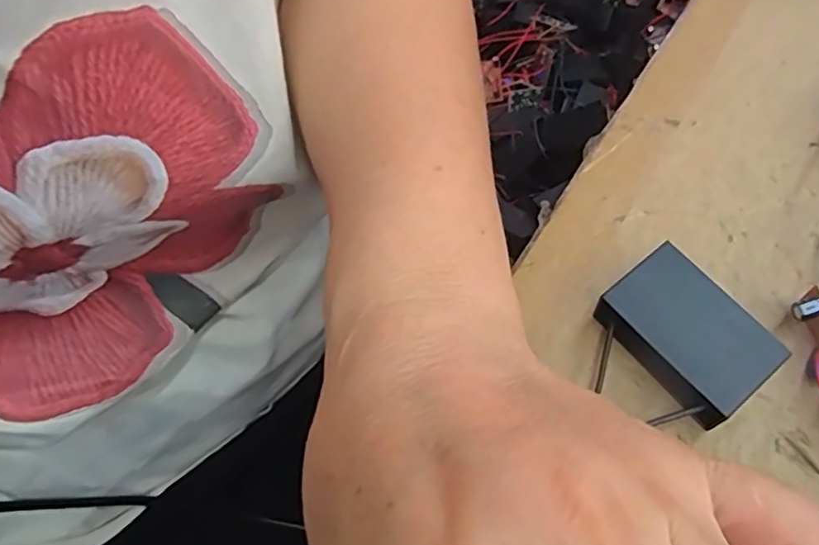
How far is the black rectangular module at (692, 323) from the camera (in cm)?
18.6
